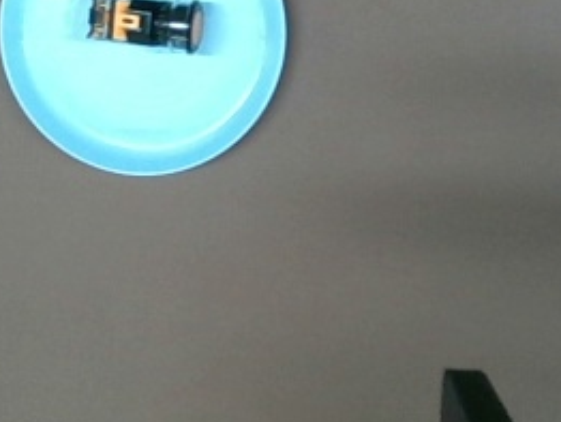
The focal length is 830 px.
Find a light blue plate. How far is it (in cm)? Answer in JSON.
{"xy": [125, 108], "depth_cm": 55.4}
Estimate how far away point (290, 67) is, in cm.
54.9
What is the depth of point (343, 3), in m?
0.542
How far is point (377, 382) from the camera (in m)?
0.571
